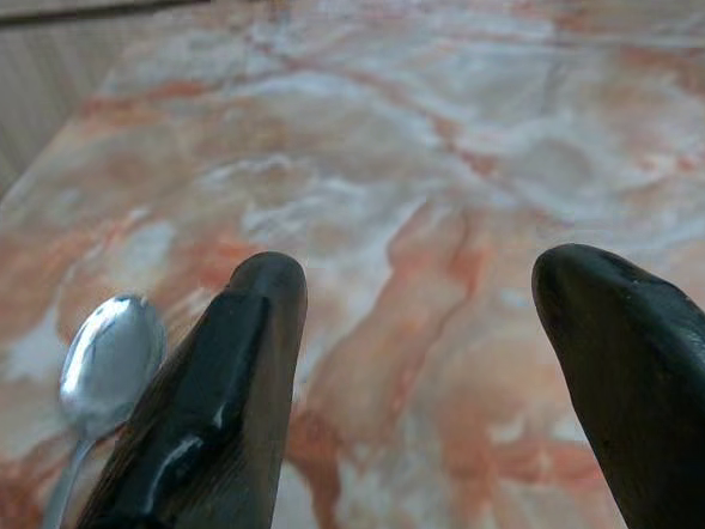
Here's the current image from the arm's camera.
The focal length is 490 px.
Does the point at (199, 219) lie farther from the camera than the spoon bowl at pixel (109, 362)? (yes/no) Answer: Yes
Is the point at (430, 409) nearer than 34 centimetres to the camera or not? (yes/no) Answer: Yes
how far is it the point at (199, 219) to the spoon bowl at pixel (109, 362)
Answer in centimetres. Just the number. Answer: 11.3
